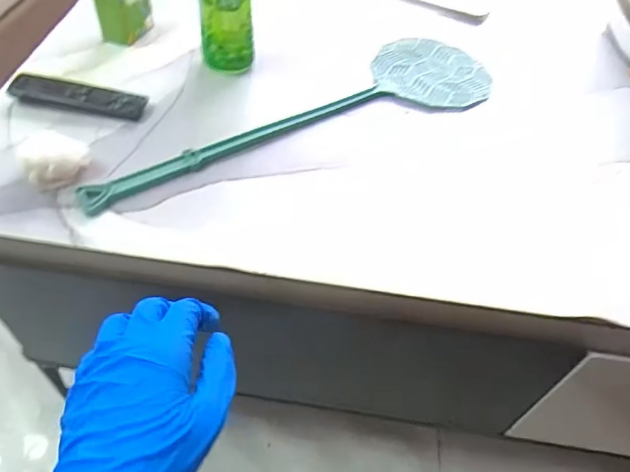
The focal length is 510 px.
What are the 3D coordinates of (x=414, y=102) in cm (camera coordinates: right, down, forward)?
(11.9, -16.0, 61.4)

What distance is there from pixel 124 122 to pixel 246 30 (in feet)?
0.604

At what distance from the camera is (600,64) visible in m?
0.698

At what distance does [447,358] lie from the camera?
2.443 ft

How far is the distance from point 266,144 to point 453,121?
22.7cm

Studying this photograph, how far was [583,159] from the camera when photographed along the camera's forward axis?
57.9 cm

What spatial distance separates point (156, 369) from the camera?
0.263 metres

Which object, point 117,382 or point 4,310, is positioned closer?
point 117,382

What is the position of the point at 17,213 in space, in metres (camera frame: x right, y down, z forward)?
(-0.275, -0.021, 0.456)

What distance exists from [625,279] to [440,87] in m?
0.299

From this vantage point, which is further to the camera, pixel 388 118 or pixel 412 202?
pixel 388 118

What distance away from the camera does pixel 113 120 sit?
1.775 ft

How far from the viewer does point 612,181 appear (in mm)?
558

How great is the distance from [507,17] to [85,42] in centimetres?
61.2

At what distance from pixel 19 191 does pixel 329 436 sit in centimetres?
54.5

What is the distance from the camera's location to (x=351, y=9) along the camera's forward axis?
0.782m

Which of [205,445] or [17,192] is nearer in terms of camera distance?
[205,445]

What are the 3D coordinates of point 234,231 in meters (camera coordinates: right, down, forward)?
(-0.079, -0.004, 0.494)

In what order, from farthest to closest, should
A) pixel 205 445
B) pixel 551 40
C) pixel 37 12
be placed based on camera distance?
pixel 37 12 > pixel 551 40 > pixel 205 445

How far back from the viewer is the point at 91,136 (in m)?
0.527

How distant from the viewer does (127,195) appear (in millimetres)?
476

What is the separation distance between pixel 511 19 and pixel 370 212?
45.9 cm

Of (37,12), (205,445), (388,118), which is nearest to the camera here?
(205,445)
